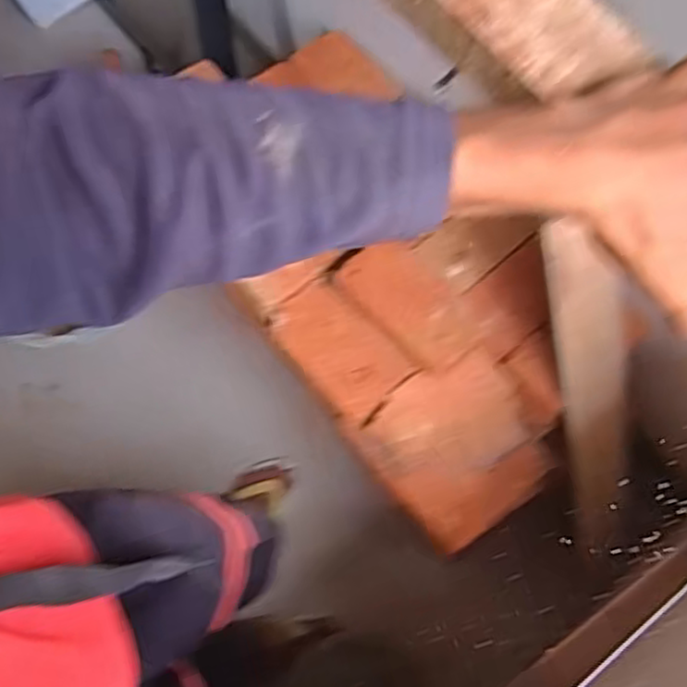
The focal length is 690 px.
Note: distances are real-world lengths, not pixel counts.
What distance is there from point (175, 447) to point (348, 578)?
1.371ft

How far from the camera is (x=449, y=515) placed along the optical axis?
37.50 inches

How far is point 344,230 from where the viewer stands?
26.5cm

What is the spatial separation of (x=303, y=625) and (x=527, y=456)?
1.704 ft

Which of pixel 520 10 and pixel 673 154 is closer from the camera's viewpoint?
pixel 673 154

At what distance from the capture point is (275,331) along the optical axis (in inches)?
38.75

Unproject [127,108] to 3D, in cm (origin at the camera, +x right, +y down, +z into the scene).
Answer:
(-7.5, -8.2, 24.5)

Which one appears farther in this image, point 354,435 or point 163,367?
point 163,367

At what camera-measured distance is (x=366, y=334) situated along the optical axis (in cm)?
94.1

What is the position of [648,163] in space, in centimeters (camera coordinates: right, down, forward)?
(11.2, -6.6, 24.9)

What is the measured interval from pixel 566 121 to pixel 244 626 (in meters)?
1.138

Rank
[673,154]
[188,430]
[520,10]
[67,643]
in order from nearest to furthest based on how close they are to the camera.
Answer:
1. [673,154]
2. [520,10]
3. [67,643]
4. [188,430]

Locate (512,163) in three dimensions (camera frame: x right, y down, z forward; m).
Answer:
(0.062, -0.066, 0.249)

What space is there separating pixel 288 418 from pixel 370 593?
34.9cm

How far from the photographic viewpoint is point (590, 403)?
897mm

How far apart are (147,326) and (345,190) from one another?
1200mm

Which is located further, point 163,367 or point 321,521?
point 163,367

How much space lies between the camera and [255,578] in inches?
39.99

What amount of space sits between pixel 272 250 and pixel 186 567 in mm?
415

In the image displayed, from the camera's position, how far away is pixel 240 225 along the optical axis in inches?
10.30

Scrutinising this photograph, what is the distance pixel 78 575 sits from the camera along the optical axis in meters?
0.465

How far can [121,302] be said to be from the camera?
11.19 inches

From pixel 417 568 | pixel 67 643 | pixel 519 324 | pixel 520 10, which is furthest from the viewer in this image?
pixel 417 568
